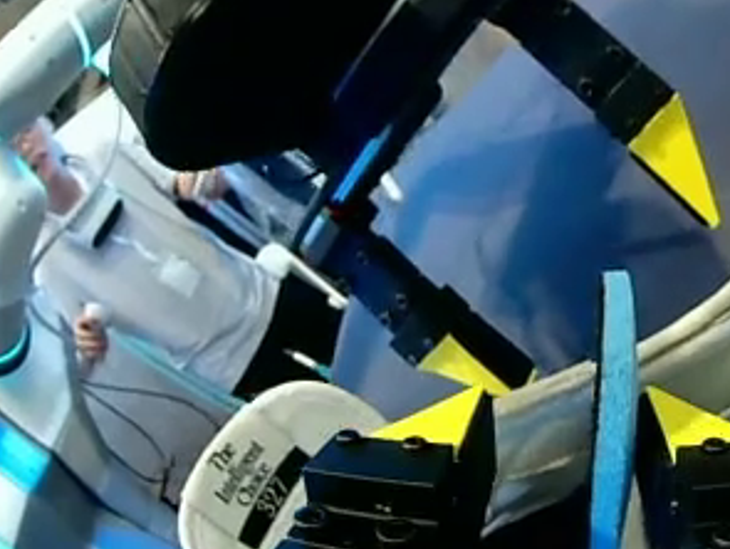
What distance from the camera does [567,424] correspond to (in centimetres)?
13.9

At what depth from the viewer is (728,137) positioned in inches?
9.55

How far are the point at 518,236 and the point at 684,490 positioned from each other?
364 millimetres

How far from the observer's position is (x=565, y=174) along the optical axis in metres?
0.40

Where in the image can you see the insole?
(609,382)

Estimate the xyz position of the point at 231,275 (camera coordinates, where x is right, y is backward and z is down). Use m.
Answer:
(-0.389, -1.471, 0.013)

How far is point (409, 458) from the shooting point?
0.09 meters

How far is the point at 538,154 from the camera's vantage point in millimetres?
464

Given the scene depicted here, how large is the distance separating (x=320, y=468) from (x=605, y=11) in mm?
624

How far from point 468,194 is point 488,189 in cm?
4.1

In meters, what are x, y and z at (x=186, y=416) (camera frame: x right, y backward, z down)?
(-0.467, -1.224, 0.350)

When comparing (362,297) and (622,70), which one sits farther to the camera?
(362,297)

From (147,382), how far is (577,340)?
119.4 centimetres

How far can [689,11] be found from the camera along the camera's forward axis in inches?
13.87

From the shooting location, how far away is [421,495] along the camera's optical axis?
83 millimetres

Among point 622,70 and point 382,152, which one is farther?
point 382,152

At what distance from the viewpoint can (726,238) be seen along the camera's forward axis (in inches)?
8.42

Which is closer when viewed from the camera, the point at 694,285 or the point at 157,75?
the point at 157,75
